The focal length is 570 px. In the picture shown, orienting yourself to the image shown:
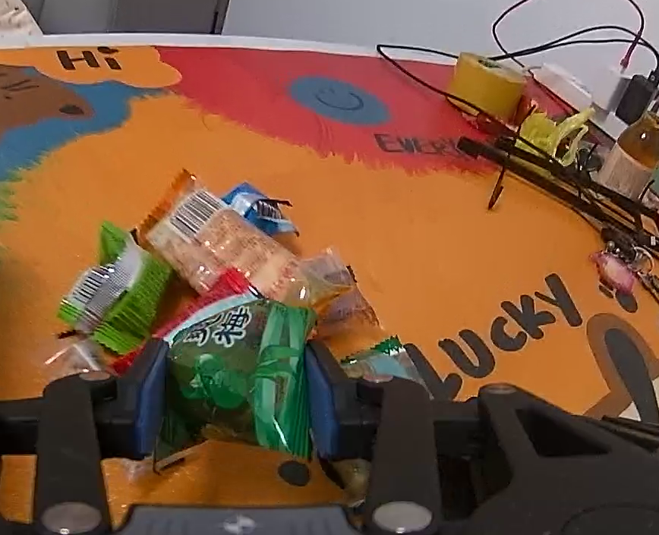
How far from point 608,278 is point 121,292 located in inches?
14.23

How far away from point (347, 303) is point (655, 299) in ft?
1.015

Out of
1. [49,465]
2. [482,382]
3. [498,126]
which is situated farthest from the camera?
[498,126]

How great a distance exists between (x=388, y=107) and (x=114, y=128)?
0.267 meters

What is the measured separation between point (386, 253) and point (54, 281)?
0.193 m

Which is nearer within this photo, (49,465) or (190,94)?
(49,465)

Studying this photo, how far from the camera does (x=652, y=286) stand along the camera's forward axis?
1.409 feet

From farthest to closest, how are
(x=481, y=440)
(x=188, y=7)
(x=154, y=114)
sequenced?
(x=188, y=7) → (x=154, y=114) → (x=481, y=440)

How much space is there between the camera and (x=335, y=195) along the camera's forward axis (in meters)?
0.374

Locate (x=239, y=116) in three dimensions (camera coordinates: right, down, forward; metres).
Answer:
(-0.067, -0.115, 0.417)

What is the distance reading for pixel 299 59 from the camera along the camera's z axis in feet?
1.794

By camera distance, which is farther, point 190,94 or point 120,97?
point 190,94

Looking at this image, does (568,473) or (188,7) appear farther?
(188,7)

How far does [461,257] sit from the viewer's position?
36.6 centimetres

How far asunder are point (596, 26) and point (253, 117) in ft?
2.370

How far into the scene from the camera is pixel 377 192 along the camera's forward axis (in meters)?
0.393

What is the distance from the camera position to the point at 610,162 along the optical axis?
1.727ft

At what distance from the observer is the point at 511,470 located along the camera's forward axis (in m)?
0.075

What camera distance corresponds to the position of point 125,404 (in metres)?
0.100

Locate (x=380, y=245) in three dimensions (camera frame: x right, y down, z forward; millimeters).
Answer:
(32, -13, 348)

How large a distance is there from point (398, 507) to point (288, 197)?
300mm

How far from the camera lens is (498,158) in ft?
1.586

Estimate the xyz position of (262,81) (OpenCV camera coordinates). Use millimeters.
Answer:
(-57, -164, 478)
